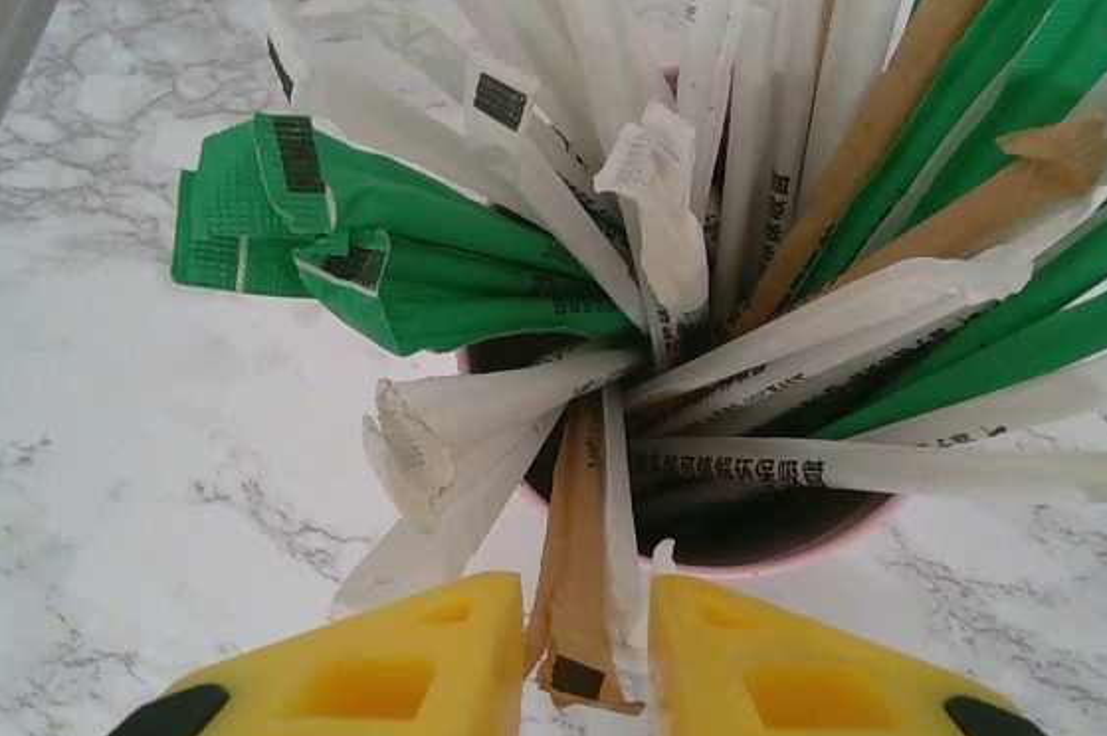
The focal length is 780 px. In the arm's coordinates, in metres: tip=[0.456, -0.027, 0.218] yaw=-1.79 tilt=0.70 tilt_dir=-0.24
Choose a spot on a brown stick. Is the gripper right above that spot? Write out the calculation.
Brown stick: at (581, 554)
Spot straight below the gripper: (588, 610)
Error right in the image ≈ -0.001 m
Error up in the image ≈ 0.006 m
Image right, in the arm's axes = (cos(yaw), sin(yaw)) = (cos(-1.79), sin(-1.79)) = (-0.217, -0.976)
Image up, in the arm's axes = (-sin(yaw), cos(yaw)) = (0.976, -0.217)
Move = error right · image right + error up · image up = -0.001 · (-0.217, -0.976) + 0.006 · (0.976, -0.217) = (0.006, 0.000) m
Goal = tip + move = (0.456, -0.027) + (0.006, 0.000) = (0.462, -0.027) m
Distance to move = √(0.006² + 0.000²) = 0.006 m
Lined up (within 0.02 m)? 0.006 < 0.02, so yes
